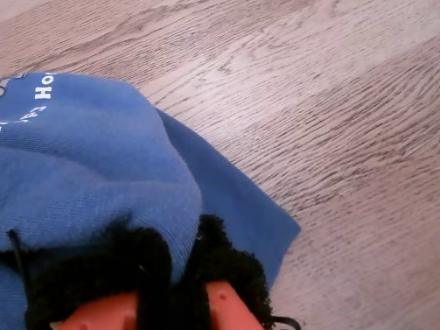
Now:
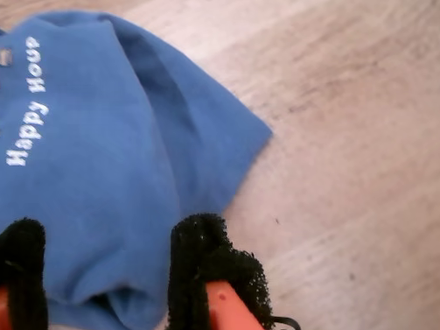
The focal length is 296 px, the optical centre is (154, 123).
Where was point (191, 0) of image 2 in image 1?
[209, 73]
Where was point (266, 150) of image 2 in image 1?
[291, 244]
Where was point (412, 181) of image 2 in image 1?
[438, 281]
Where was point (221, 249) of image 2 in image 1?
on the gripper
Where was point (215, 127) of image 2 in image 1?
[240, 220]
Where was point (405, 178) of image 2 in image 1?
[431, 277]
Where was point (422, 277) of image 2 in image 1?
out of view
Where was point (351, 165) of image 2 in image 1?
[379, 264]
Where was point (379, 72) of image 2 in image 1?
[406, 160]
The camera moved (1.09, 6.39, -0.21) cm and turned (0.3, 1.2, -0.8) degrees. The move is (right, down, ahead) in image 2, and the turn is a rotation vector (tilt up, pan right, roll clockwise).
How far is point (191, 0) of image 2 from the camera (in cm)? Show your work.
Same point in image 1: (209, 73)
Lens distortion: small
Corrected for the turn = (209, 73) rotated by (-0.3, -1.2, 0.8) degrees = (203, 75)
Shift in y = 75 − 0 = 75 px
Pixels from centre = 75 − 123 = -48 px
Depth = (focal length × move down − pixels from centre × move ahead) / shift = (296 × 6.39 − (-48) × (-0.21)) / 75 = (1891.44 − 10.08) / 75 = 1881.36 / 75 = 25.1 cm
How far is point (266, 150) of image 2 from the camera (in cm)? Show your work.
Same point in image 1: (291, 244)
Lens distortion: small
Corrected for the turn = (291, 244) rotated by (-0.3, -1.2, 0.8) degrees = (282, 247)
Shift in y = 247 − 150 = 97 px
Pixels from centre = 247 − 123 = 124 px
Depth = (focal length × move down − pixels from centre × move ahead) / shift = (296 × 6.39 − 124 × (-0.21)) / 97 = (1891.44 − (-26.04)) / 97 = 1917.48 / 97 = 19.8 cm
